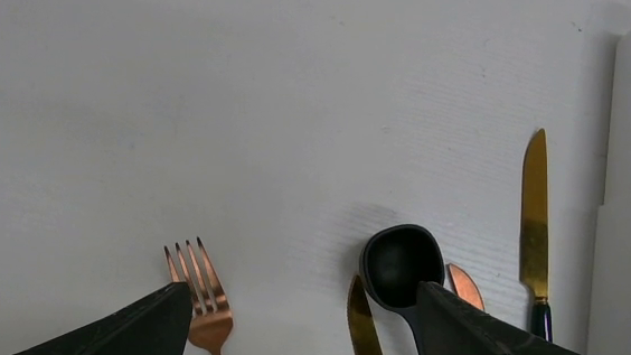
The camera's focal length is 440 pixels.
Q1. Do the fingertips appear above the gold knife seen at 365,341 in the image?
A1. Yes

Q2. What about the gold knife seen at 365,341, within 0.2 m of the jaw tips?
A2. Yes

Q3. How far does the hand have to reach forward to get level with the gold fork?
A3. 0.036 m

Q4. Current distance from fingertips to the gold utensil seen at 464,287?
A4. 0.152 m

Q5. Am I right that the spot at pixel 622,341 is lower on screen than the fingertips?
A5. Yes

